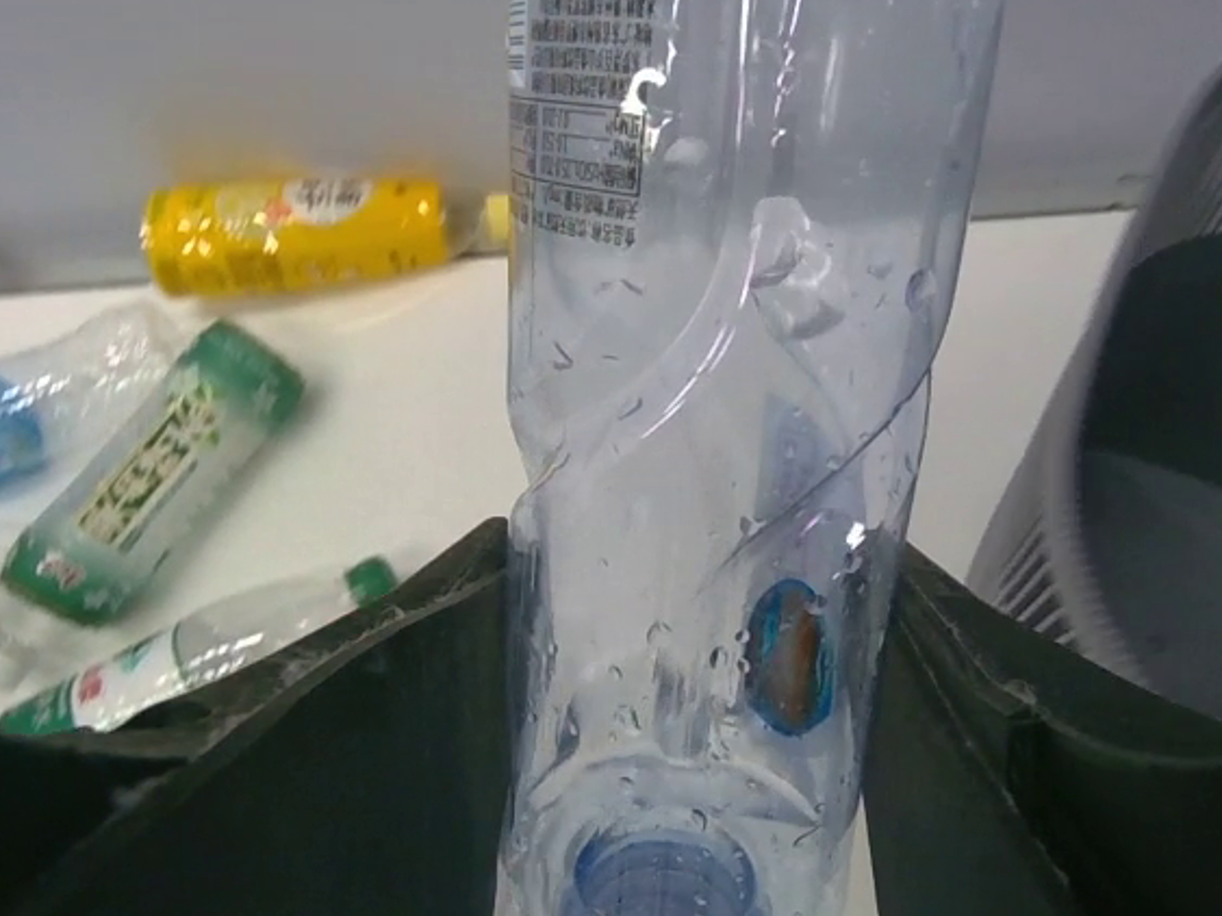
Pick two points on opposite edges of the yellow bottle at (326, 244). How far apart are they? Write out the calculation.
True span ≈ 6.4 cm
Endpoints: (323, 179), (329, 286)
Span in the image = sqrt((329 - 323)^2 + (286 - 179)^2) = 107 px
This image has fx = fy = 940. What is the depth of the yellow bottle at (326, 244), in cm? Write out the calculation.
Depth = focal length * true span / span in the image = 940 * 6.4 / 107 = 56.2 cm
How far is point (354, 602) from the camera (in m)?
0.479
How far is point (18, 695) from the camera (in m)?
0.508
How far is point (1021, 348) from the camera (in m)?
0.567
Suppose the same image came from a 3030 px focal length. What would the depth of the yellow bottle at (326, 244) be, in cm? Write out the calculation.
Depth = focal length * true span / span in the image = 3030 * 6.4 / 107 = 181.2 cm
